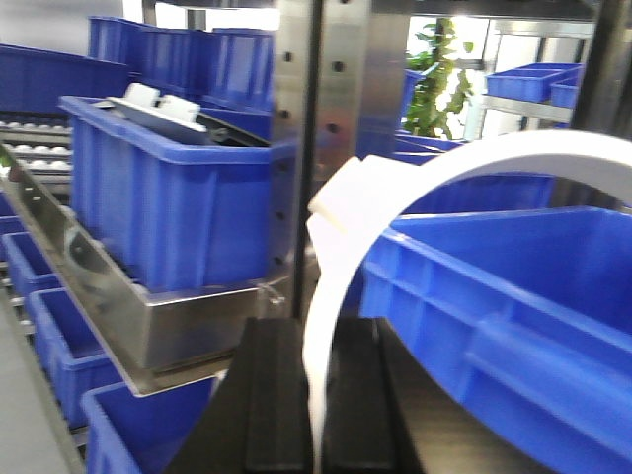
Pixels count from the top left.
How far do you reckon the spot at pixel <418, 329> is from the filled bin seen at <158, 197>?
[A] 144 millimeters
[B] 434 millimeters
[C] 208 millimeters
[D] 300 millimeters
D
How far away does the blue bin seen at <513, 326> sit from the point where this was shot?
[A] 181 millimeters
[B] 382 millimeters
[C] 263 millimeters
C
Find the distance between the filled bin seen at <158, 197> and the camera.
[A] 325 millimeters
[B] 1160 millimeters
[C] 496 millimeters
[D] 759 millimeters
C
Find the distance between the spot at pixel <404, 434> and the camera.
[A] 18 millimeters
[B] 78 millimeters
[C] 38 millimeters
B
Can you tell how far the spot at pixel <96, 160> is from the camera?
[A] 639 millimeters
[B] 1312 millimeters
A
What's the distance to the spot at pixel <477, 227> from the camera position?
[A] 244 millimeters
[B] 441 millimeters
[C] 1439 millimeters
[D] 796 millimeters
B
